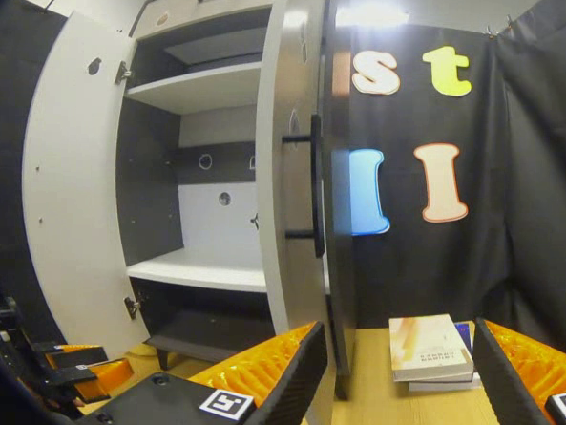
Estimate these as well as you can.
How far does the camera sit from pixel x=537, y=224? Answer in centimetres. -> 76.4 cm
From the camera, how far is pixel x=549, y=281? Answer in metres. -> 0.692 m
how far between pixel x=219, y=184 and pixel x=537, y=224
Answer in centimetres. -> 106.2 cm
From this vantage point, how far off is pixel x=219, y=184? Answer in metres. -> 0.896 m
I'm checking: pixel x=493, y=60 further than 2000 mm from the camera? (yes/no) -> No
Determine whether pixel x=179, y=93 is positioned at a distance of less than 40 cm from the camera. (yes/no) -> No
